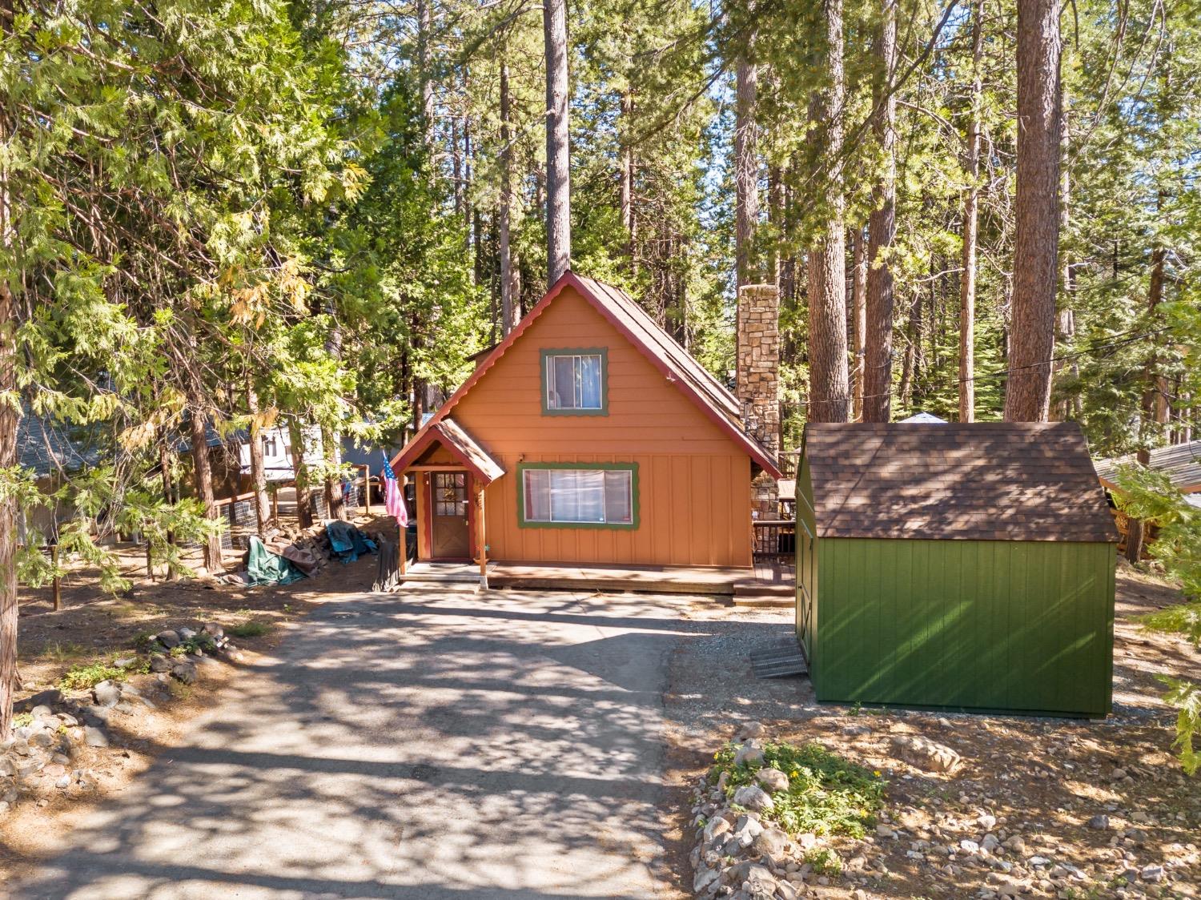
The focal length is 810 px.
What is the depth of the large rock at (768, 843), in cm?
675.4
